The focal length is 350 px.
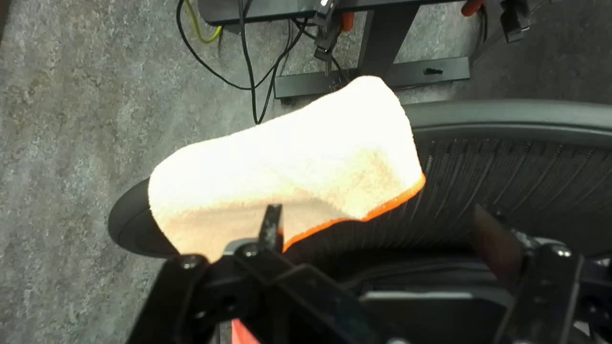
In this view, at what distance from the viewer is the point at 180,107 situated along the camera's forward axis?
1.250m

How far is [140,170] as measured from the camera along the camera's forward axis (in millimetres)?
1262

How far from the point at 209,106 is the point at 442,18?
0.842 meters

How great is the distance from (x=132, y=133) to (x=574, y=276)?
1.375 m

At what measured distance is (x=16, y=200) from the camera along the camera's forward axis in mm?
1302

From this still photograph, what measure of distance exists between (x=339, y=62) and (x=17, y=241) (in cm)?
134.3

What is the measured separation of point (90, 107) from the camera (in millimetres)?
1278

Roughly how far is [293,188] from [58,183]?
4.591 feet

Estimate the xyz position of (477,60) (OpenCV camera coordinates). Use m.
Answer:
(0.552, -0.362, 1.138)

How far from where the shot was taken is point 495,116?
20.7 centimetres

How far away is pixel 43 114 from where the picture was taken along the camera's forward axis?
4.233ft

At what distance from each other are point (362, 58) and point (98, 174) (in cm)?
102.4

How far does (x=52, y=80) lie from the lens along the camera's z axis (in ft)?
4.220

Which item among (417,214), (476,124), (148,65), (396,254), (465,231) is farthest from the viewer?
(148,65)

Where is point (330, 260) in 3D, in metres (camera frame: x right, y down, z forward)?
(0.027, 0.104, 0.414)

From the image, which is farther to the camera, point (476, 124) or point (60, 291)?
point (60, 291)

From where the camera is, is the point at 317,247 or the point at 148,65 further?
the point at 148,65

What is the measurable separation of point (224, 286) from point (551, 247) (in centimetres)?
10.8

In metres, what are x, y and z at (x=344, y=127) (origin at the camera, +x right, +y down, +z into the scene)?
(0.022, -0.027, 0.206)

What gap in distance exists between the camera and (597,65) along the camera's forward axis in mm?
1104

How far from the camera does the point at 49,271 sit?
1.292m

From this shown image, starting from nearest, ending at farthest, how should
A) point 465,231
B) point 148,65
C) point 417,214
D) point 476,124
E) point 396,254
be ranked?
1. point 476,124
2. point 417,214
3. point 465,231
4. point 396,254
5. point 148,65

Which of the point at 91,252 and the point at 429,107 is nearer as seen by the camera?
the point at 429,107
